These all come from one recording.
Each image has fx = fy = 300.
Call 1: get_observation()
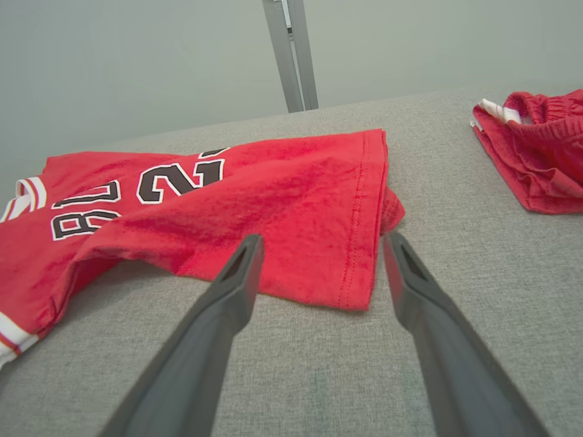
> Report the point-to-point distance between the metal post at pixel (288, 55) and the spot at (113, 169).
Approximately 47.6 centimetres.
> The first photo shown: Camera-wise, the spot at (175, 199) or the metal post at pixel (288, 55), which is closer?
The spot at (175, 199).
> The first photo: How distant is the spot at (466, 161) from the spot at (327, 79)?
Approximately 49.5 centimetres.
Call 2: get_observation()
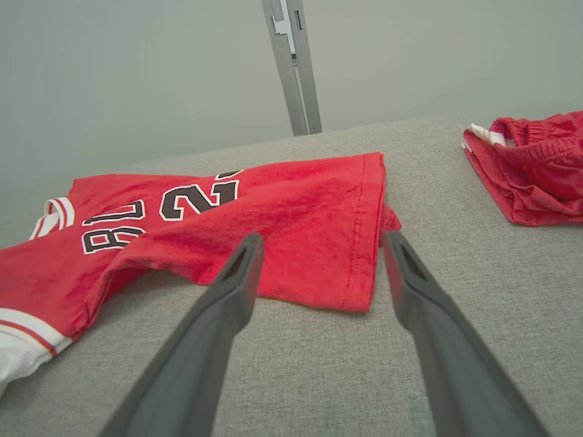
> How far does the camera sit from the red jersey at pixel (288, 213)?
Approximately 25.2 centimetres.
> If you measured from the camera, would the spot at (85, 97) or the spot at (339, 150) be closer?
The spot at (339, 150).
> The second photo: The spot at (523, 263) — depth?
Approximately 20.1 centimetres.
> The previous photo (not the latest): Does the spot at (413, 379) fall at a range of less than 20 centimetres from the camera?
Yes.
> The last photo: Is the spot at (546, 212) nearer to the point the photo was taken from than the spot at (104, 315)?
Yes.
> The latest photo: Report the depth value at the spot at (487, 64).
Approximately 61.8 centimetres.
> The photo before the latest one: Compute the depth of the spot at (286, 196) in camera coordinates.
Approximately 22.6 centimetres.
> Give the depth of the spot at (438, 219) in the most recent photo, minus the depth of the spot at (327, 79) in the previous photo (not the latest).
-42.0 centimetres.
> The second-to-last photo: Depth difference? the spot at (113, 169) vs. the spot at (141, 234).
Approximately 9.8 centimetres.
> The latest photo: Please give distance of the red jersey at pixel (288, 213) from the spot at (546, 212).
Approximately 20.3 centimetres.
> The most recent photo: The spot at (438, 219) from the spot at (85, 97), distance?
Approximately 84.7 centimetres.
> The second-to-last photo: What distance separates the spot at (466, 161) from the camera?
Approximately 25.6 centimetres.
